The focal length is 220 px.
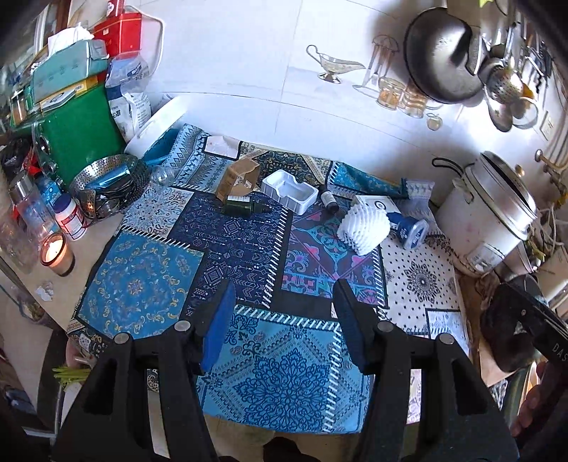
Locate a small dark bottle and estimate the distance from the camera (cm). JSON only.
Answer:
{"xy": [328, 198], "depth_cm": 45.7}

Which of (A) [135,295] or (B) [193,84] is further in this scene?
(B) [193,84]

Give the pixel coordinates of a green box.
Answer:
(71, 139)

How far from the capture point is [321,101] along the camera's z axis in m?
0.411

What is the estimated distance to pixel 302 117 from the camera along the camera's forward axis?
446mm

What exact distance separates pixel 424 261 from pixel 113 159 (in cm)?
74.2

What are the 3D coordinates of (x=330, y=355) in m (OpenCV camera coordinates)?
(0.066, 0.179, 0.268)

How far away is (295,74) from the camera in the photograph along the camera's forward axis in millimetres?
372

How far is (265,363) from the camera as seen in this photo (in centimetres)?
25.0

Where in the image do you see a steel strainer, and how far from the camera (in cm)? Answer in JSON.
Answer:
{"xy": [109, 185], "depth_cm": 31.9}

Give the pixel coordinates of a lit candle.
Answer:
(55, 250)

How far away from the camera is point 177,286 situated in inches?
11.58

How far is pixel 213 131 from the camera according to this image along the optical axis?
48.8 cm

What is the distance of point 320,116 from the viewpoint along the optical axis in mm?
438

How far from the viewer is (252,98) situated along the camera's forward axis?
0.423 m

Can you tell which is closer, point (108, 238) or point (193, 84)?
point (108, 238)

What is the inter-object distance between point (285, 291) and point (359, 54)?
18.62 inches

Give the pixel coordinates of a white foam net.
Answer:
(362, 227)

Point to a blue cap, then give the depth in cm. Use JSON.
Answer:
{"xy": [409, 231], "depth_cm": 40.0}

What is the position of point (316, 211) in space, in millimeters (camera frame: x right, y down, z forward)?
(67, -37, 454)

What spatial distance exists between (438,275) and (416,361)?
46.0 centimetres

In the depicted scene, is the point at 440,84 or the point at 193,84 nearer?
the point at 440,84

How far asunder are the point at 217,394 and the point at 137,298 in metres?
0.182
